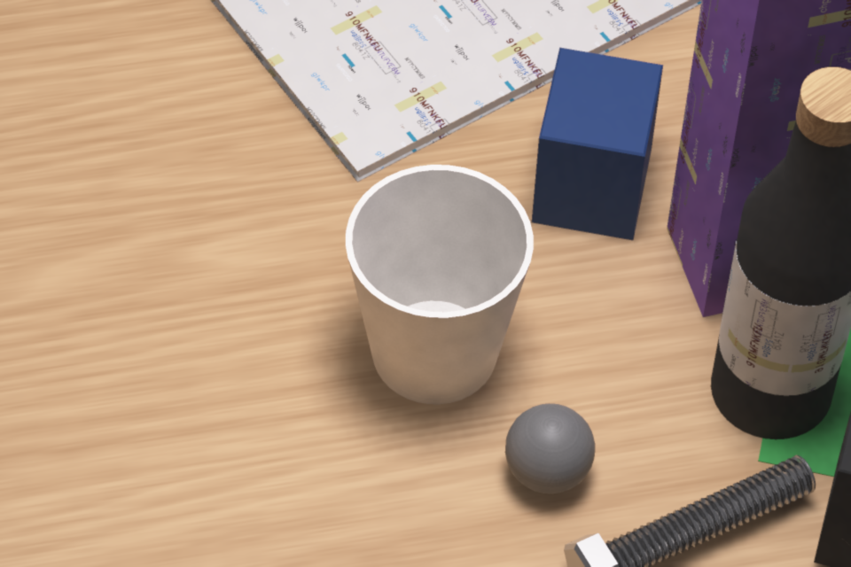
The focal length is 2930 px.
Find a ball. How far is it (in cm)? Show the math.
Position in the image: (550, 448)
Edges: (531, 407), (568, 489)
Span in the image = sqrt((568 - 531)^2 + (489 - 407)^2) = 90 px
Physical span ≈ 4.2 cm
Distance from the camera = focal length * physical span / span in the image = 2930 * 4.2 / 90 = 136.7 cm
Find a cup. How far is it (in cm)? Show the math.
Position in the image: (437, 267)
Edges: (421, 167), (476, 391)
Span in the image = sqrt((476 - 421)^2 + (391 - 167)^2) = 231 px
Physical span ≈ 11.6 cm
Distance from the camera = focal length * physical span / span in the image = 2930 * 11.6 / 231 = 147.1 cm
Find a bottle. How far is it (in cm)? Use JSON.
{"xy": [792, 276], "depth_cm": 130.7}
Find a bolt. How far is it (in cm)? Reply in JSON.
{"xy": [697, 519], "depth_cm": 136.6}
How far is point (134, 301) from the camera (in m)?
1.46
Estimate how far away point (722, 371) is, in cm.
140.5
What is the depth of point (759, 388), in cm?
138.6
